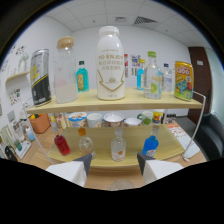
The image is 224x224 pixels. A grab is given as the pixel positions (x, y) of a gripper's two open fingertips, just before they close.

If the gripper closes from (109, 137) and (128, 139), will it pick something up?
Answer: Yes

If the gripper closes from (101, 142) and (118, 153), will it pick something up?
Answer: No

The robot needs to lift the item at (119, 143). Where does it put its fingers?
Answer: [[109, 136], [126, 144]]

